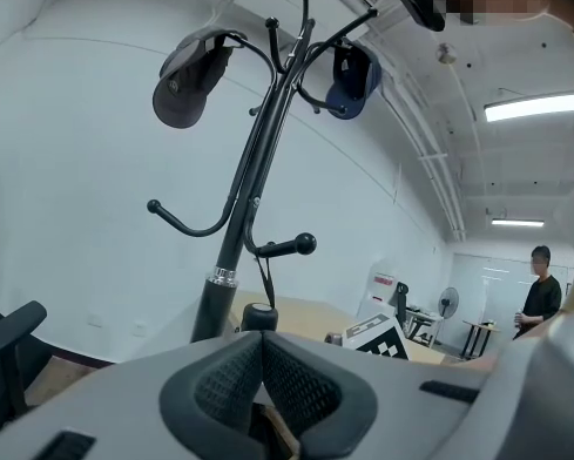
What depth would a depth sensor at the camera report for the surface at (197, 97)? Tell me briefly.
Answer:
Maybe 31.5cm.
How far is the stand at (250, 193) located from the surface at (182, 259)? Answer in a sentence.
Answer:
It's about 90.1cm.
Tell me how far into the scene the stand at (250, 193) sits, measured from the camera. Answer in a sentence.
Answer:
The stand at (250, 193) sits about 26.0cm away.
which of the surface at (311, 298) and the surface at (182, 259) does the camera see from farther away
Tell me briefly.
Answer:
Probably the surface at (311, 298).
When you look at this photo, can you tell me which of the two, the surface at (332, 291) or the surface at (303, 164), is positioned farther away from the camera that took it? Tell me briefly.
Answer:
The surface at (332, 291), I'd say.
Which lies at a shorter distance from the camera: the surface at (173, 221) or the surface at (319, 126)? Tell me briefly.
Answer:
The surface at (173, 221), it seems.
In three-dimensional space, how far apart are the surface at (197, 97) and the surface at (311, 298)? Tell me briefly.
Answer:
Roughly 152.8cm.
